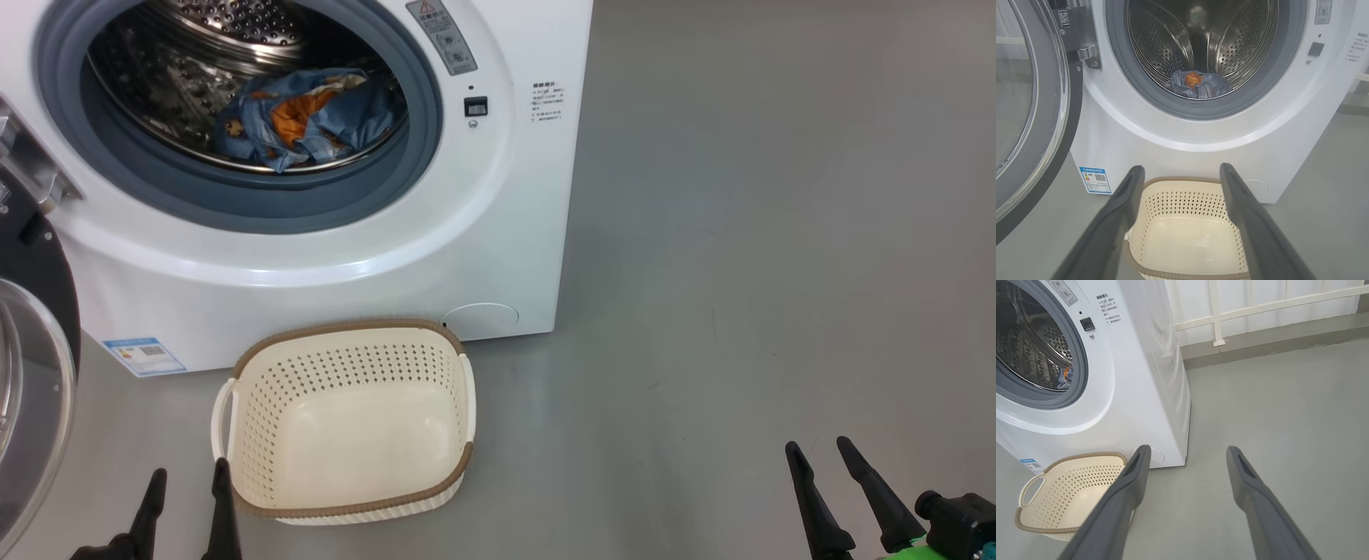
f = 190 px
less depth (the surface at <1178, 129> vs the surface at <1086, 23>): the surface at <1086, 23>
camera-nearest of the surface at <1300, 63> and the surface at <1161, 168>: the surface at <1300, 63>
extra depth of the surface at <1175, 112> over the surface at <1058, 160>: 9 cm
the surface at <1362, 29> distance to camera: 26 cm
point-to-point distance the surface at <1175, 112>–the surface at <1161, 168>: 15 cm
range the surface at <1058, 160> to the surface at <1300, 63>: 42 cm
